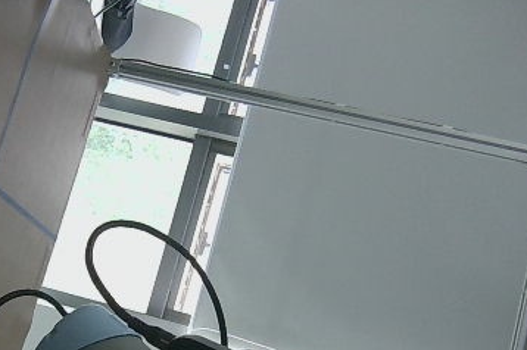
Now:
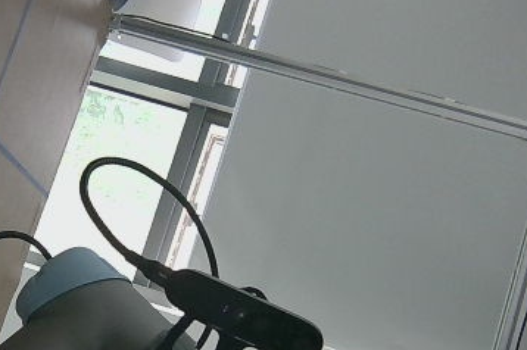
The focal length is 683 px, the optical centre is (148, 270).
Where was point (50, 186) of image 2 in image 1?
[58, 229]
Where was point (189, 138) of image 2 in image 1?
[195, 169]
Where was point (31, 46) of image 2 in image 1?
[33, 98]
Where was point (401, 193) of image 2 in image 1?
[409, 214]
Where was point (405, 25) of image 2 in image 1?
[404, 48]
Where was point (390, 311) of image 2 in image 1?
[405, 332]
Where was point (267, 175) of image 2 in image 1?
[274, 202]
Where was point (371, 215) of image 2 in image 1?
[380, 237]
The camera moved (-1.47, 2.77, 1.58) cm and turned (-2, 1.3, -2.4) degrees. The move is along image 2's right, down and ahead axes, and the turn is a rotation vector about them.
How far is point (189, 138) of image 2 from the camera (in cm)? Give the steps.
Same point in image 1: (195, 169)
Lens distortion: small
With the camera's turn undone = (195, 169) rotated by (2, -1.3, 2.4) degrees = (184, 146)
Parallax in y = 146 - 138 = 8 px, too small to triangulate
Depth by eye ≈ 270.6 cm
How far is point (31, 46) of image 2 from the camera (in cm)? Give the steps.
Same point in image 1: (33, 98)
Lens distortion: small
With the camera's turn undone = (33, 98) rotated by (2, -1.3, 2.4) degrees = (24, 67)
Parallax in y = 67 - 46 = 21 px
Pixels from centre = 67 - 270 = -203 px
Depth = (focal length * move down - pixels from centre * move ahead) / parallax = (683 * 2.77 - (-203) * 1.58) / 21 = (1891.91 - (-320.74)) / 21 = 2212.65 / 21 = 105.4 cm
